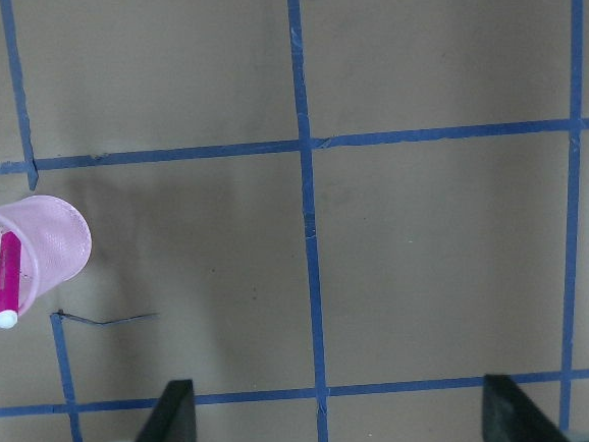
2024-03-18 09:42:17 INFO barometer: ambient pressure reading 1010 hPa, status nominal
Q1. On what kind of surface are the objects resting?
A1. A flat grey surface with a grid of blue lines

Q2. Okay, the pink pen at x=8, y=278 versus point x=7, y=122: which one's closer to the camera?
A2. the pink pen at x=8, y=278

Q3. Estimate the distance from the camera to point x=368, y=30. Use centimetres.
A3. 40.1 cm

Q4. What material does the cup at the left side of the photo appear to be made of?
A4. Translucent plastic

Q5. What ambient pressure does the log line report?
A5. 1010 hPa

Q6. distance camera point x=409, y=431
Use centimetres.
A6. 47.1 cm

Q7. Would you say point x=482, y=147 or the cup at x=45, y=247 is farther from the camera?
A7. point x=482, y=147

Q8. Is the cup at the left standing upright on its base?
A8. No, the cup is lying on its side.

